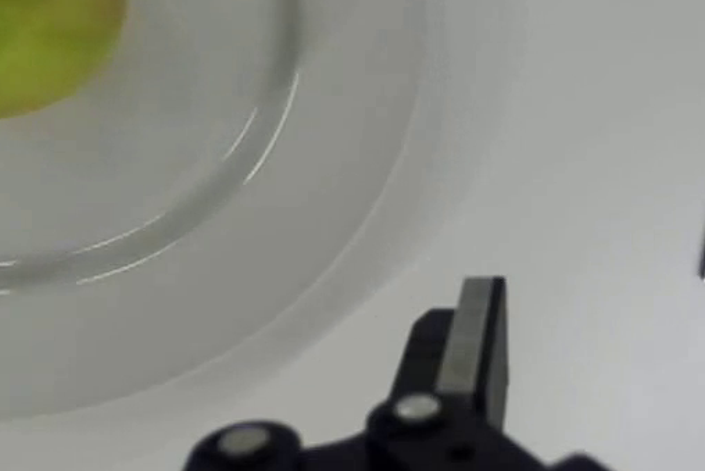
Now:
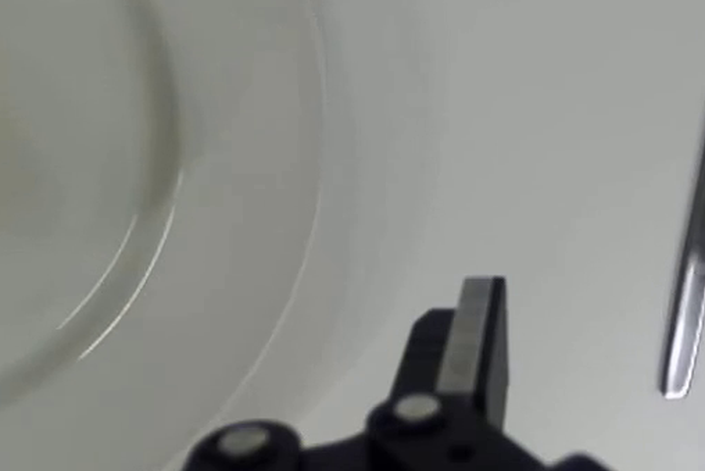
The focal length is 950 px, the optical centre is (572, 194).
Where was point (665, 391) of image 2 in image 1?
[704, 275]
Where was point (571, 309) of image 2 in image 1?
[625, 200]
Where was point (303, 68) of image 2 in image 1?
out of view
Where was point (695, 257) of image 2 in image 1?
out of view
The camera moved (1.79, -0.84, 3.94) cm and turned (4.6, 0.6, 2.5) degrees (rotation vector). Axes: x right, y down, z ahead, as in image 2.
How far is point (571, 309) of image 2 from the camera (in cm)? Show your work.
In image 1: (625, 200)
Lens distortion: small
With the camera's turn undone = (625, 200) rotated by (-4.6, -0.6, -2.5) degrees = (617, 274)
Parallax in x = 617 − 571 = 46 px
Pixels from centre = 617 − 572 = 45 px
Depth = (focal length × move right − pixels from centre × move ahead) / parallax = (950 × 1.79 − 45 × 3.94) / 46 = (1700.5 − 177.3) / 46 = 1523.2 / 46 = 33.1 cm
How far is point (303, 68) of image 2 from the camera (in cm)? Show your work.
In image 1: out of view, so can't triangulate
Depth by eye ≈ 25.9 cm
